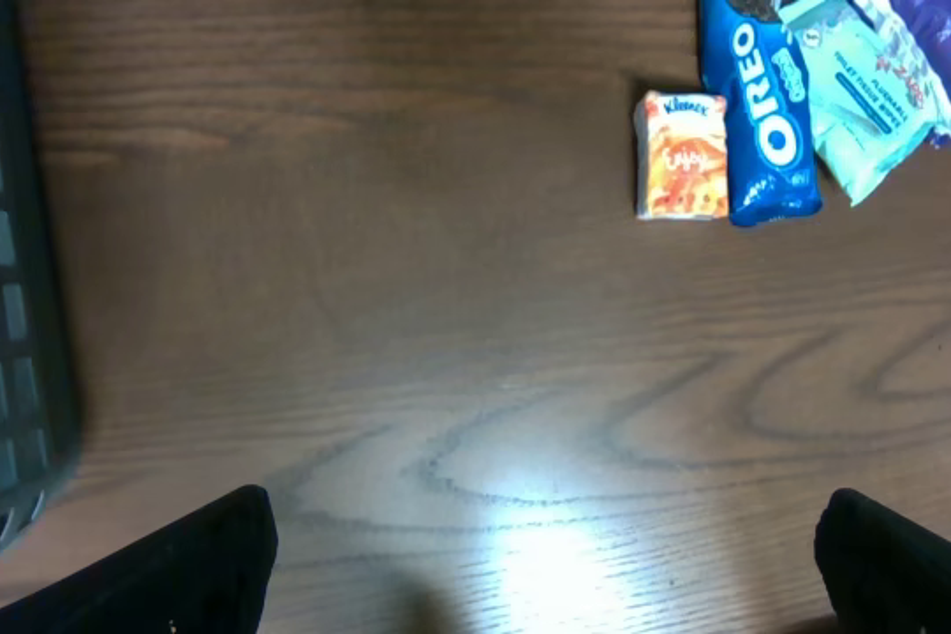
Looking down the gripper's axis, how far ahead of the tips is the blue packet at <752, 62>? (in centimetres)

Around 30.2 centimetres to go.

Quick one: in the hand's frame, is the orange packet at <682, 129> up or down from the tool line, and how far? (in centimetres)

Move 2.5 centimetres up.

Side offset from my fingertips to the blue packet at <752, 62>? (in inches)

I'd say 4.9 inches to the right.

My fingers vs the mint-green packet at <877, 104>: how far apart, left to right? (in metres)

Around 0.204 metres to the right.

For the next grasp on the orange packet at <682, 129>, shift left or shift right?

I'm going with right.

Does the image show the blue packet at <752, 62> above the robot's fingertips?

Yes.

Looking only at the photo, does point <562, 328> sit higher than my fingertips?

Yes.

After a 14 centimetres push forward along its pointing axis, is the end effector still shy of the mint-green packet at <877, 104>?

yes

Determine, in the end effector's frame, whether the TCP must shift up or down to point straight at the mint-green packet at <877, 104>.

Move the gripper up.

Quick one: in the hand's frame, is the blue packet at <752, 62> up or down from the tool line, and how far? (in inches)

Go 2.4 inches up.

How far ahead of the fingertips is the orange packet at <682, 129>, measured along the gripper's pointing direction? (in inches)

11.0 inches from the fingertips.

